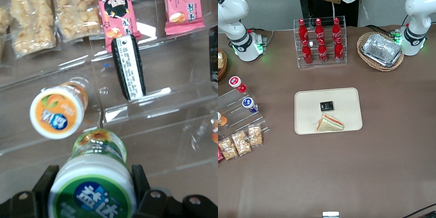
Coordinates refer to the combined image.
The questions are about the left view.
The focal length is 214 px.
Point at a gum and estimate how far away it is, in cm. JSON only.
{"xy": [93, 193], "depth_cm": 12.1}
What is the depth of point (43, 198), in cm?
11.4
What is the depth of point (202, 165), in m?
0.411
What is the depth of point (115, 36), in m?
0.315
